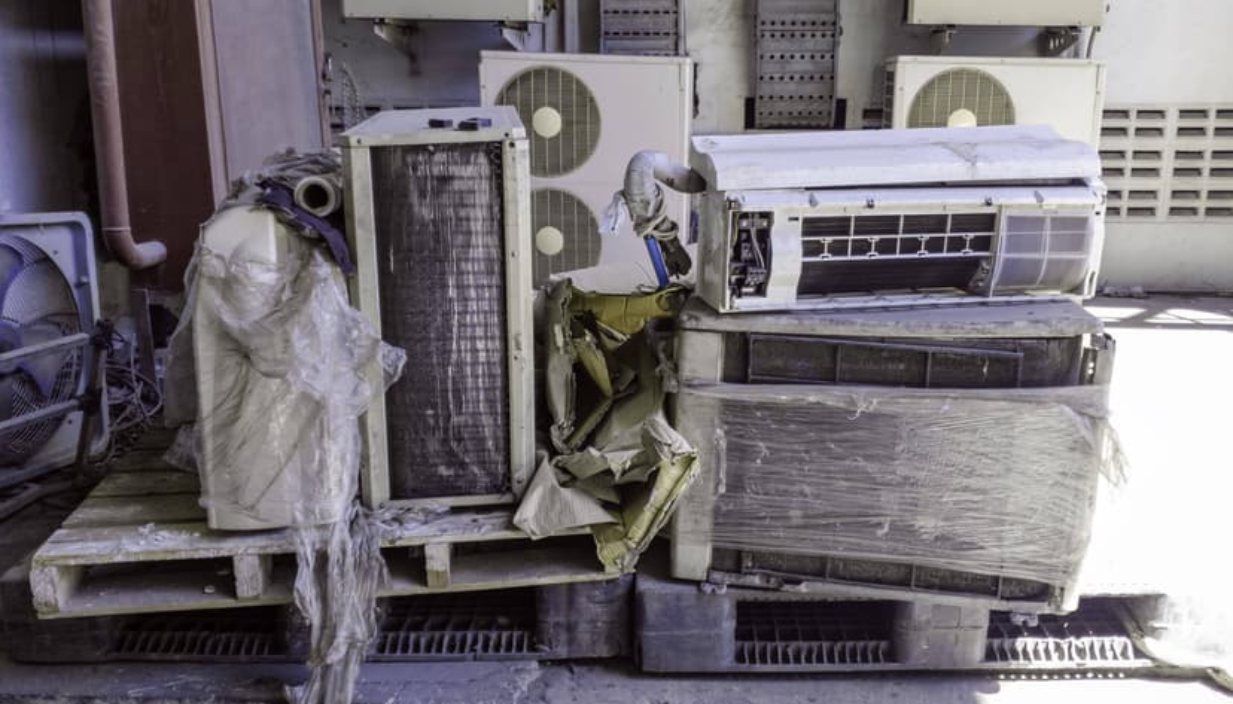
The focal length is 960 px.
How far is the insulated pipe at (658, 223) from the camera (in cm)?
241.6
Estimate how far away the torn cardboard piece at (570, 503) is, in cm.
222.3
